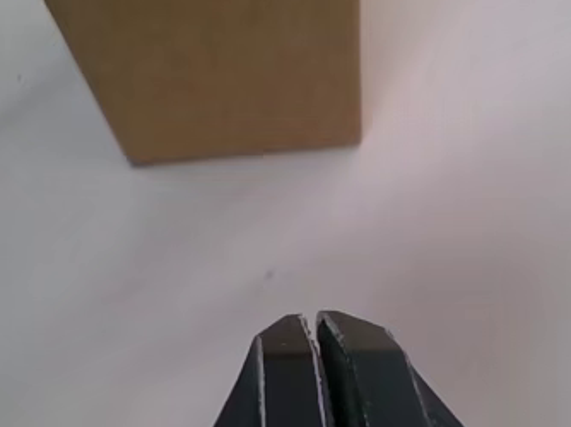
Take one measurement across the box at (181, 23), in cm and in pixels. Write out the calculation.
Actual size ≈ 6.5 cm
Opposite edges: (57, 23), (358, 23)
Size in the image = 358 − 57 = 301 px
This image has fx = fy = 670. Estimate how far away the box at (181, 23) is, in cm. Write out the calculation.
Depth = focal length × actual size ÷ size in the image = 670 × 6.5 ÷ 301 = 14.5 cm
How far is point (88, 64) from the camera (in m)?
0.154
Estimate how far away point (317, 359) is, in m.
0.077
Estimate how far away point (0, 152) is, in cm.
19.7
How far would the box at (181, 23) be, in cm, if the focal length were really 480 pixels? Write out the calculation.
Depth = focal length × actual size ÷ size in the image = 480 × 6.5 ÷ 301 = 10.4 cm
